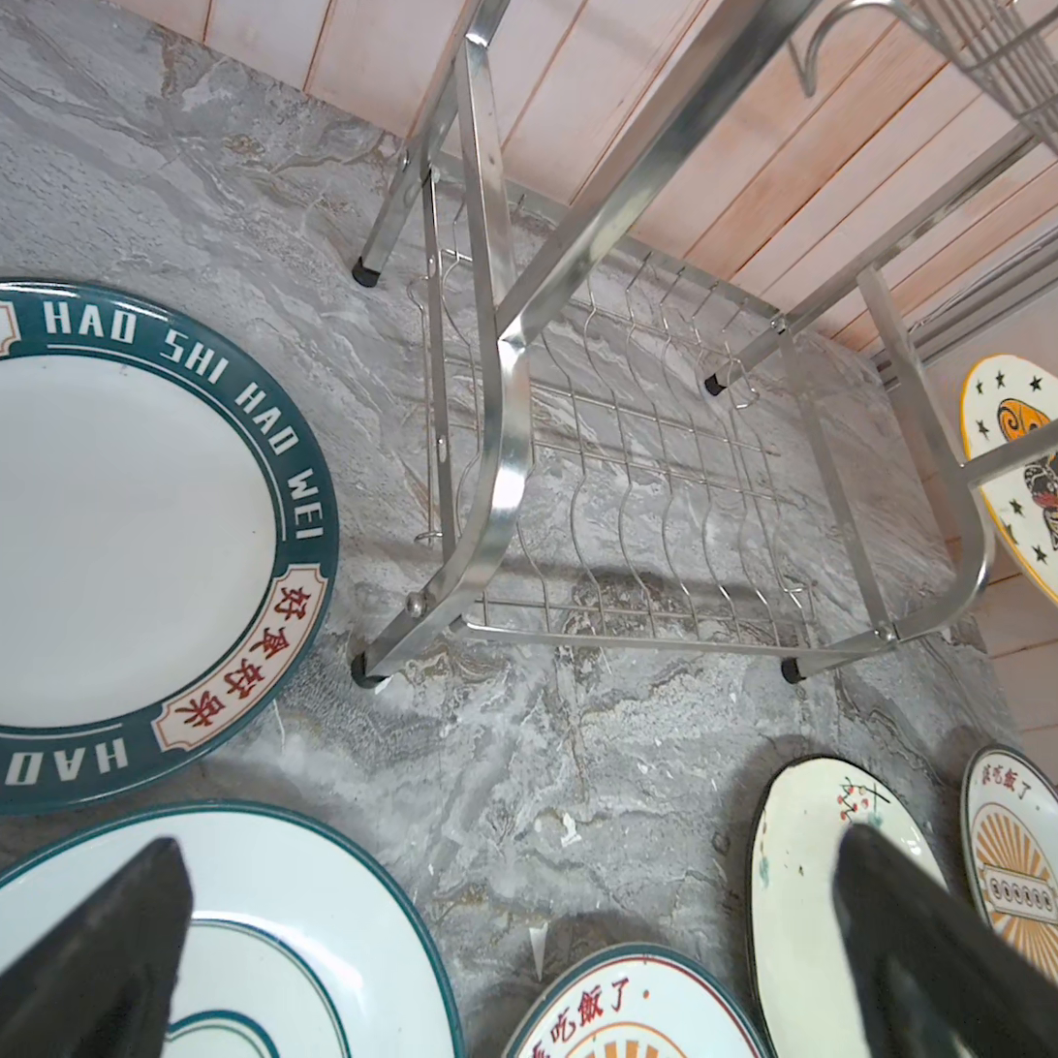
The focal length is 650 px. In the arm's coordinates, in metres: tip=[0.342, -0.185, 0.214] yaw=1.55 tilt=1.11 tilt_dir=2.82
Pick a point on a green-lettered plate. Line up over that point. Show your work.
Green-lettered plate: pixel (2, 541)
Where the gripper would land: (246, 898)
Gap right in the picture ≈ -0.108 m
Gap up in the picture ≈ 0.108 m
Picture right, in the arm's axes = (cos(yaw), sin(yaw)) = (cos(1.55), sin(1.55)) = (0.021, 1.000)
Picture up, in the arm's axes = (-sin(yaw), cos(yaw)) = (-1.000, 0.021)
Move = gap right * picture right + gap up * picture up = -0.108 * (0.021, 1.000) + 0.108 * (-1.000, 0.021) = (-0.110, -0.106) m
Goal = tip + move = (0.342, -0.185) + (-0.110, -0.106) = (0.232, -0.291) m
Distance to move = sqrt((-0.110)^2 + (-0.106)^2) = 0.153 m
Lined up before the move (within 0.02 m)? 0.153 >= 0.02, so no
